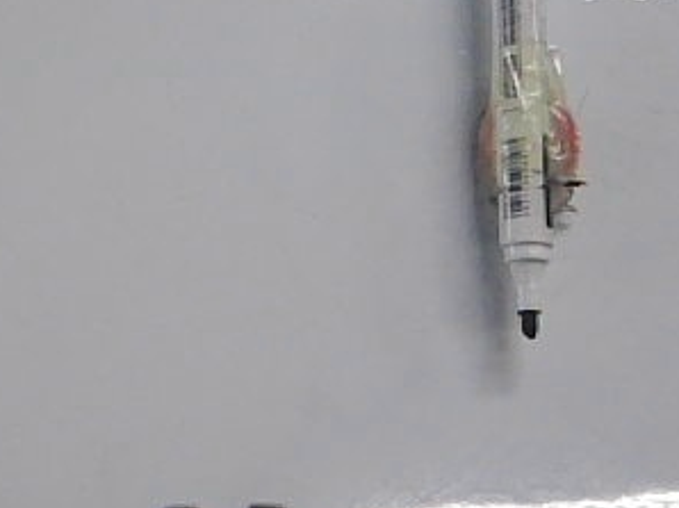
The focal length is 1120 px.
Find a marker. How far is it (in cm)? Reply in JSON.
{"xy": [532, 121], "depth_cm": 32.2}
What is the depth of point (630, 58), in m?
0.354
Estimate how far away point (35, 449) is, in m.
0.324
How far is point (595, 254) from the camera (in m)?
0.337
